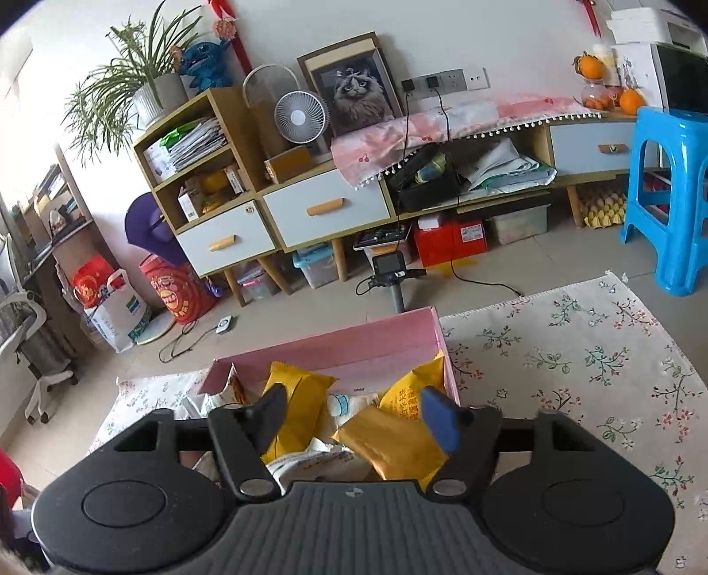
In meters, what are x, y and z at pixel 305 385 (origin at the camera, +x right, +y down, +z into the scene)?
(-0.044, 0.063, 0.279)

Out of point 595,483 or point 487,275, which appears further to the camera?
point 487,275

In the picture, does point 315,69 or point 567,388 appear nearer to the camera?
point 567,388

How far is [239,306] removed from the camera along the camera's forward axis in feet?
4.236

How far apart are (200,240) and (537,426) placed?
1.197 metres

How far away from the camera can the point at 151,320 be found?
1.540 meters

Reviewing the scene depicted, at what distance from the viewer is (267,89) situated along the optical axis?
0.930 meters

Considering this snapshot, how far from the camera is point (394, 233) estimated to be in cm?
101.1

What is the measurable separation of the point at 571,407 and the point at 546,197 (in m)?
0.912

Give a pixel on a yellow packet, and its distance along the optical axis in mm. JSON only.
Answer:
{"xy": [394, 442], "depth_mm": 187}

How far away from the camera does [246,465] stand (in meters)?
0.063

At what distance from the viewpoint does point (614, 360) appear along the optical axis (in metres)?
0.220

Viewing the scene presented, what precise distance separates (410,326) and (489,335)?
3.16 inches

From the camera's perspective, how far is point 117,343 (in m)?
1.409

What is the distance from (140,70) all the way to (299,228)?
35.76 inches

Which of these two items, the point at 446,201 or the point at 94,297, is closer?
the point at 446,201

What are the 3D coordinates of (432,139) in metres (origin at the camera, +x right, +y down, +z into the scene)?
(0.215, -0.488, 0.816)

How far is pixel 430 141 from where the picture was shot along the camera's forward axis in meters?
0.822
